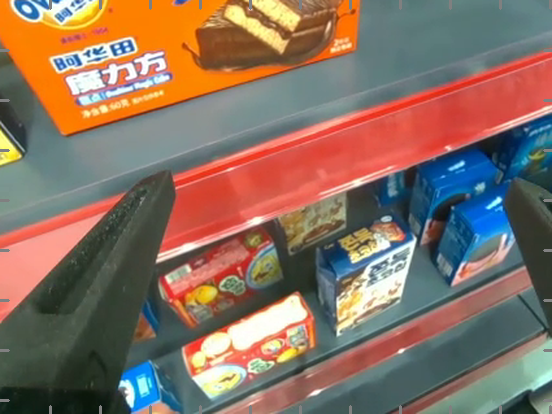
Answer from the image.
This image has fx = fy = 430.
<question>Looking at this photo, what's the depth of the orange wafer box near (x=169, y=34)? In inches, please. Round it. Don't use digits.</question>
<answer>Eight inches</answer>
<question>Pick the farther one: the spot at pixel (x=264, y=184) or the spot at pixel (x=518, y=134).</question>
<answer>The spot at pixel (x=518, y=134)</answer>
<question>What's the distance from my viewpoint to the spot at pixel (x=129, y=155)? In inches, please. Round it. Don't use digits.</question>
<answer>Eight inches</answer>
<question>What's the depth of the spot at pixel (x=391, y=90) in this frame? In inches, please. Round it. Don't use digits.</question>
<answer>Eight inches</answer>
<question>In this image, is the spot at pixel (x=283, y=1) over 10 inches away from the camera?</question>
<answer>No</answer>
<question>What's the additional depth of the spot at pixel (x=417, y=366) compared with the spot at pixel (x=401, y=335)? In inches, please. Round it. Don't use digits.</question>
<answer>Nine inches</answer>
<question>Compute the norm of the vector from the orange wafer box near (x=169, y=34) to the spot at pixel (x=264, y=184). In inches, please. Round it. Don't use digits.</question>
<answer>Three inches</answer>
